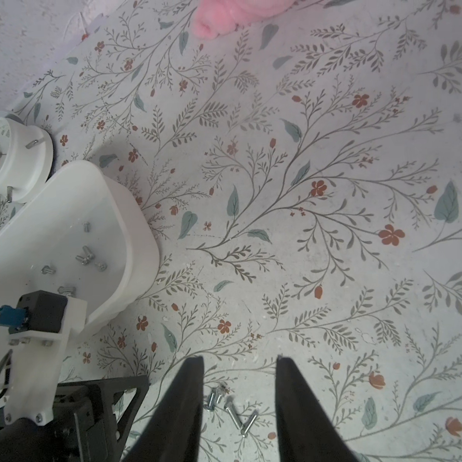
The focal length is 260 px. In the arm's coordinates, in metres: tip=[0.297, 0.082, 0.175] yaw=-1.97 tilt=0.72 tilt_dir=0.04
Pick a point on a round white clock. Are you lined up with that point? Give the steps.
Round white clock: at (8, 162)
Where the gripper would land if it went straight down: (300, 314)
Error right in the image ≈ -0.373 m
Error up in the image ≈ 0.172 m
Image right, in the arm's axes = (cos(yaw), sin(yaw)) = (cos(-1.97), sin(-1.97)) = (-0.389, -0.921)
Image up, in the arm's axes = (-sin(yaw), cos(yaw)) = (0.921, -0.389)
Move = error right · image right + error up · image up = -0.373 · (-0.389, -0.921) + 0.172 · (0.921, -0.389) = (0.304, 0.277) m
Goal = tip + move = (0.297, 0.082) + (0.304, 0.277) = (0.601, 0.359) m
Distance to move = √(0.304² + 0.277²) = 0.411 m
Lined up (within 0.02 m)? 0.411 ≥ 0.02, so no
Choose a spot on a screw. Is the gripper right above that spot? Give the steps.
Screw: at (229, 408)
Where the gripper would land if it went straight down: (300, 314)
Error right in the image ≈ -0.071 m
Error up in the image ≈ -0.086 m
Image right, in the arm's axes = (cos(yaw), sin(yaw)) = (cos(-1.97), sin(-1.97)) = (-0.389, -0.921)
Image up, in the arm's axes = (-sin(yaw), cos(yaw)) = (0.921, -0.389)
Move = error right · image right + error up · image up = -0.071 · (-0.389, -0.921) + (-0.086) · (0.921, -0.389) = (-0.052, 0.099) m
Goal = tip + move = (0.297, 0.082) + (-0.052, 0.099) = (0.245, 0.181) m
Distance to move = √((-0.052)² + 0.099²) = 0.112 m
Lined up (within 0.02 m)? 0.112 ≥ 0.02, so no
